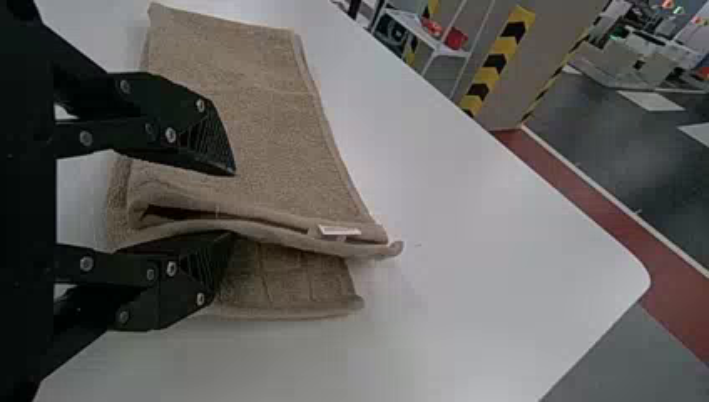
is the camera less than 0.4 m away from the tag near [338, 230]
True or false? true
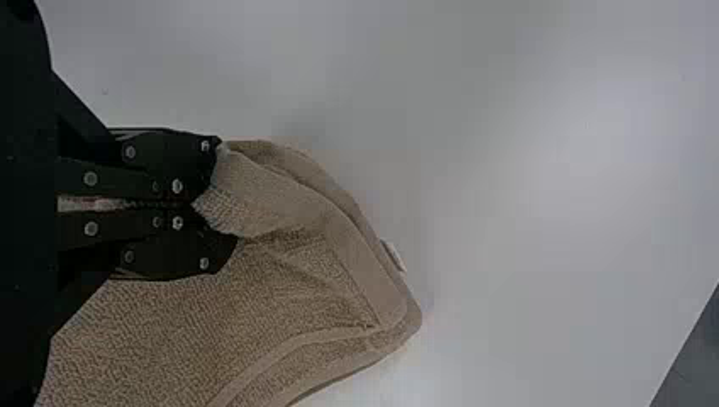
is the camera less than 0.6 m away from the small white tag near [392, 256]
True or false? true
